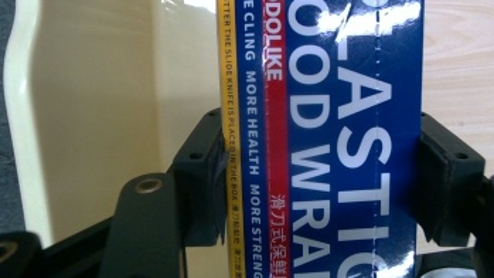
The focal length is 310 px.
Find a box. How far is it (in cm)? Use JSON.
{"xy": [319, 0], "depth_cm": 7.9}
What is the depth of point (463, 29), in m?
0.30
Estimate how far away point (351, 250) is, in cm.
8.5
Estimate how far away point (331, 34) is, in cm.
8.0
